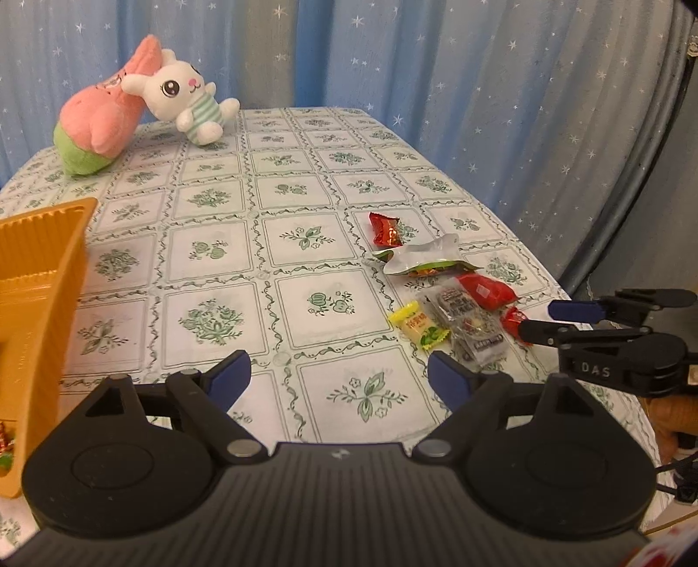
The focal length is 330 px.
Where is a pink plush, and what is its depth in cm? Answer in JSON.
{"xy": [98, 121], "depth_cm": 31.6}
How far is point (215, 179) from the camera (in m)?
0.387
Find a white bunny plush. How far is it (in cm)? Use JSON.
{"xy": [175, 93], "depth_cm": 38.2}
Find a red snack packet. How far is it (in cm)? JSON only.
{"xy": [493, 294], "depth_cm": 27.0}
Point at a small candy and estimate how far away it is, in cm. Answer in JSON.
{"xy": [415, 323], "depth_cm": 25.4}
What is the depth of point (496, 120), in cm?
71.4
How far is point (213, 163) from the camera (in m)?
0.422
